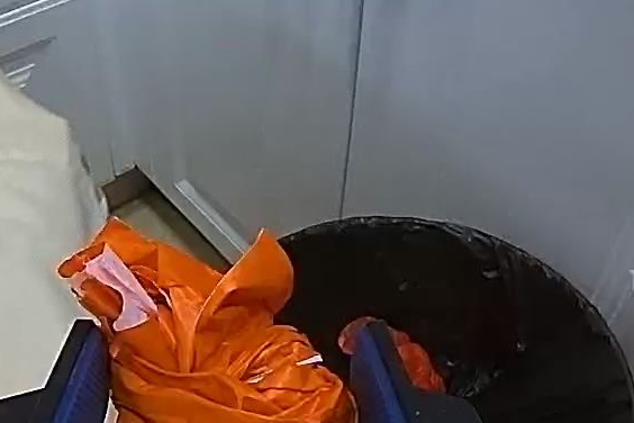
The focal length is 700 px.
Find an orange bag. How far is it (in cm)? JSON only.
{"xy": [233, 419], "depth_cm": 10.0}
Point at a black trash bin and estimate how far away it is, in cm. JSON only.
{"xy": [514, 343], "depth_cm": 44.4}
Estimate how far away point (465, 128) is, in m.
0.459
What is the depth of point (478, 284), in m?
0.453
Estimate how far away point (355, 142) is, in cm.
56.8
